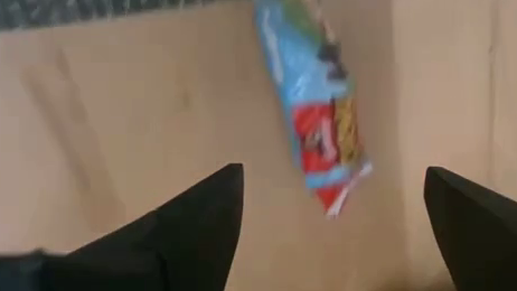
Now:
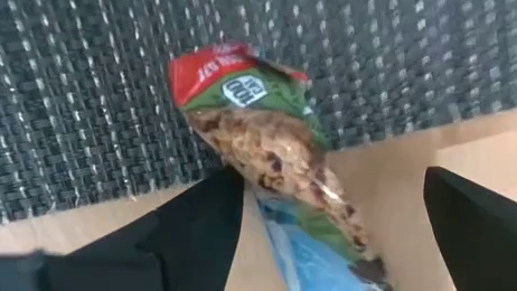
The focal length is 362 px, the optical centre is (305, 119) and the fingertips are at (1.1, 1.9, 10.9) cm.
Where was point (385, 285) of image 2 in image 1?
[340, 65]
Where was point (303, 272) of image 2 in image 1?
[286, 62]
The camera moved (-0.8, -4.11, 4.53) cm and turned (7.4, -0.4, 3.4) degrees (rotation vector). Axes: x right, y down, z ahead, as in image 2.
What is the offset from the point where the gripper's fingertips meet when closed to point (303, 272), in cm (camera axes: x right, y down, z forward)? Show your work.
Same point in image 1: (286, 62)
Lens distortion: small
Corrected for the turn = (286, 62) rotated by (-7.4, 0.4, -3.4) degrees = (287, 110)
Parallax in y = 110 - 272 = -162 px
Pixels from centre = 110 - 119 = -9 px
Depth = (focal length * move down - pixels from centre * move ahead) / parallax = (362 * (-4.11) - (-9) * 4.53) / (-162) = (-1487.82 - (-40.77)) / (-162) = -1447.05 / (-162) = 8.9 cm
Right of the camera = (x - centre x) * depth / focal length = (303 - 305) * 8.9 / 362 = 0.0 cm
Down from the camera = (y - centre y) * depth / focal length = (272 - 119) * 8.9 / 362 = 3.8 cm
Offset = (right, down, depth) - fingertips = (0.0, 3.8, 8.9) - (1.1, 1.9, 10.9) = (-1.1, 1.9, -2.0) cm
Between the fingers? maybe
